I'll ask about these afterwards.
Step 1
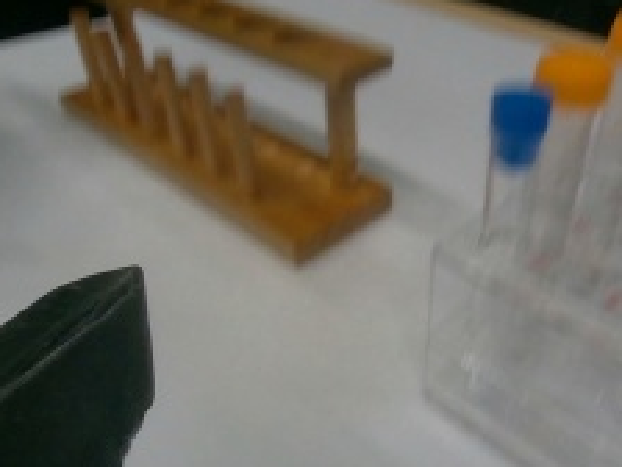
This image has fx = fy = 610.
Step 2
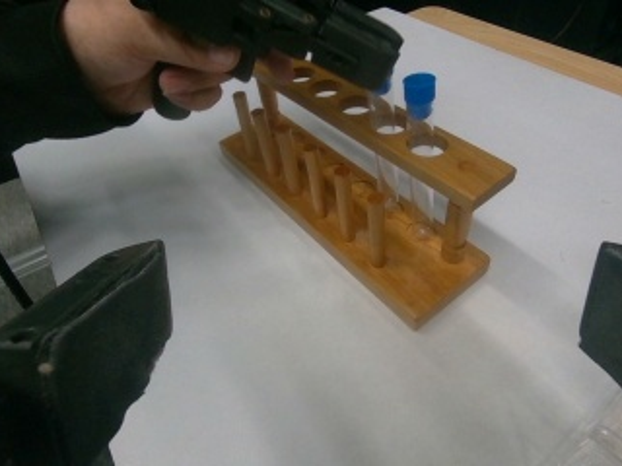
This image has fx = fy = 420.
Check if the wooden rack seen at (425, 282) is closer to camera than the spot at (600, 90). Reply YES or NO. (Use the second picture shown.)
YES
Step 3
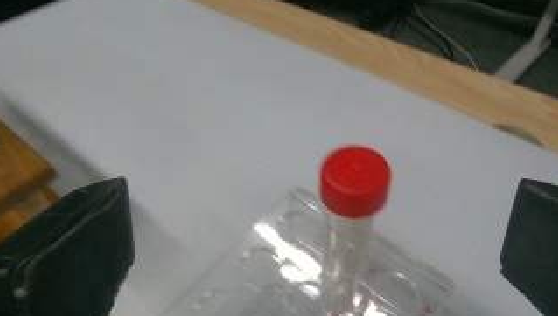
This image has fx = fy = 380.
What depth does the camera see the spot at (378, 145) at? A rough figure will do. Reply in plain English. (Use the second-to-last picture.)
Its depth is about 24 centimetres.
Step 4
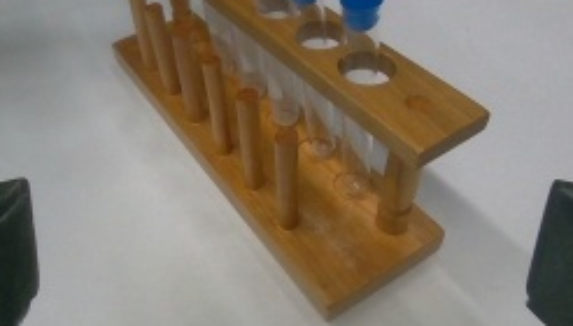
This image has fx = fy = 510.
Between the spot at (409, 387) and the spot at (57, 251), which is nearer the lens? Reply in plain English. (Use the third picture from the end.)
The spot at (409, 387), I think.
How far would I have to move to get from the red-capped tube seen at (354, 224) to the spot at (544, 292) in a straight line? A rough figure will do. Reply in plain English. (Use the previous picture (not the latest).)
Roughly 5 centimetres.
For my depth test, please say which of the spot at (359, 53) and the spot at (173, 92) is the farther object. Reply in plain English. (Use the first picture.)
The spot at (173, 92), by depth.
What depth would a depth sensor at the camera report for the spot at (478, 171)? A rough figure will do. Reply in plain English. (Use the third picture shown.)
Roughly 27 centimetres from the viewpoint.
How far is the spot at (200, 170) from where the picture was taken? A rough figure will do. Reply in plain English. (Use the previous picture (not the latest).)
The spot at (200, 170) sits about 29 centimetres away.
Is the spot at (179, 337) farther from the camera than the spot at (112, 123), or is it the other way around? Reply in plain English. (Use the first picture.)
That would be the spot at (112, 123).
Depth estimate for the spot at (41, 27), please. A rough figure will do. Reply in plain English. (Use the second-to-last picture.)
Depth: 46 centimetres.
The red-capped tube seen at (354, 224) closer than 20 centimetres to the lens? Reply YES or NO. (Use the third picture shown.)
YES
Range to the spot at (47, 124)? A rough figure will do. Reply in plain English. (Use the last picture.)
Roughly 31 centimetres from the viewpoint.
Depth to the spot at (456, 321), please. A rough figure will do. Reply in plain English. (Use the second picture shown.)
It's 25 centimetres away.
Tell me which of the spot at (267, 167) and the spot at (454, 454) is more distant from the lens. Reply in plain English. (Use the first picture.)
The spot at (267, 167) is farther.
